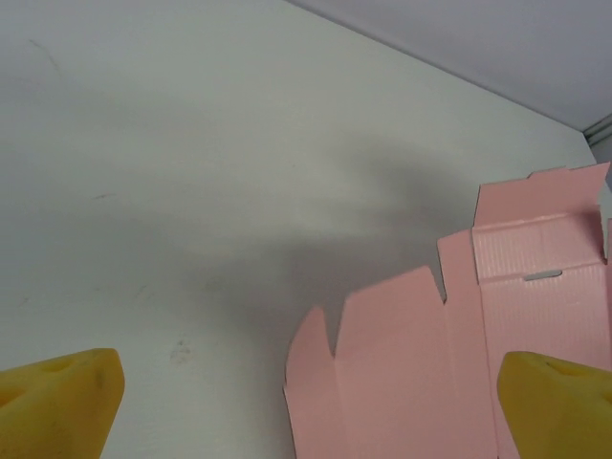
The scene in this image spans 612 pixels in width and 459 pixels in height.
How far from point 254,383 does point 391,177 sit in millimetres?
270

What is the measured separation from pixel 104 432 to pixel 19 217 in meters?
0.209

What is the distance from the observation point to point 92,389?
0.084m

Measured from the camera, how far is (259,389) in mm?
261

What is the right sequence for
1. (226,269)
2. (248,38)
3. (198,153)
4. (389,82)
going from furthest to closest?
(389,82), (248,38), (198,153), (226,269)

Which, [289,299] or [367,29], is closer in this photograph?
[289,299]

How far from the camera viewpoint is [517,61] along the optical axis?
606mm

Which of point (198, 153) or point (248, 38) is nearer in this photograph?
point (198, 153)

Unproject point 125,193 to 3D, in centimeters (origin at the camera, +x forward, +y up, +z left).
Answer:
(27.7, 2.7, 13.2)

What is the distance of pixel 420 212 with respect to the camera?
1.385 ft

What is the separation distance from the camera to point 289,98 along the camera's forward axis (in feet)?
1.329

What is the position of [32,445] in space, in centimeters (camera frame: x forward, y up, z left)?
(6.7, -3.9, 4.9)

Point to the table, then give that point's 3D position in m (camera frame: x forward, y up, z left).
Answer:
(143, 191), at (0.284, 0.029, 0.121)

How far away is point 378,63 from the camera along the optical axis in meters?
0.517

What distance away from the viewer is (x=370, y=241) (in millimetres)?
368

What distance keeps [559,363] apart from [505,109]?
2.209 ft

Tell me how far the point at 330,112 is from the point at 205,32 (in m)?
0.157

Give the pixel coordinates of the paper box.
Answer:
[402, 382]

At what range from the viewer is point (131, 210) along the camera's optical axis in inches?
10.76
